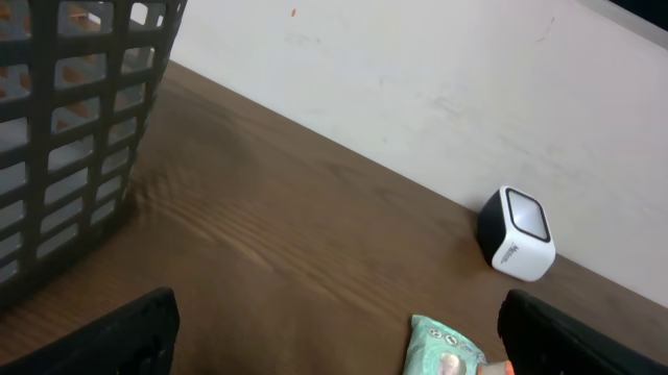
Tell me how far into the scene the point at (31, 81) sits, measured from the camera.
4.8 inches
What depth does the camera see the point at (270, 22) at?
21.5 inches
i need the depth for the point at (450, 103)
21.7 inches
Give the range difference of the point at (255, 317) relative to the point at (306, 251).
-3.4 inches
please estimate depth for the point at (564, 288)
21.2 inches
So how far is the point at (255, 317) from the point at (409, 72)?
17.2 inches
